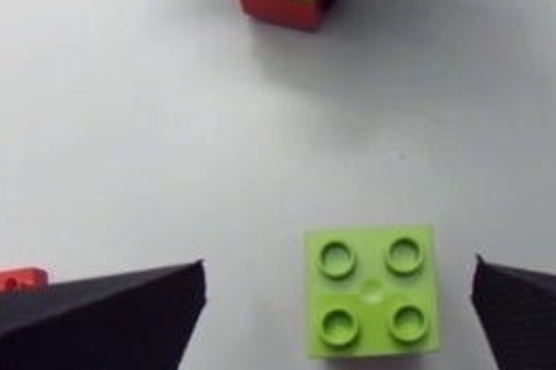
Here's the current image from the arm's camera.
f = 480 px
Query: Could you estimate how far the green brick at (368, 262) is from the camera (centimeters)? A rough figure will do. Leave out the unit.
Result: 11
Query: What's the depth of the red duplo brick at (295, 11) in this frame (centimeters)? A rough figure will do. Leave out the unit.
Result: 17
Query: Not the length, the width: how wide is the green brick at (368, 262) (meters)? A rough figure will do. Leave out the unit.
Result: 0.03
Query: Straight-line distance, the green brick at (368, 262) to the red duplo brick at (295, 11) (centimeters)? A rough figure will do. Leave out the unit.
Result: 10
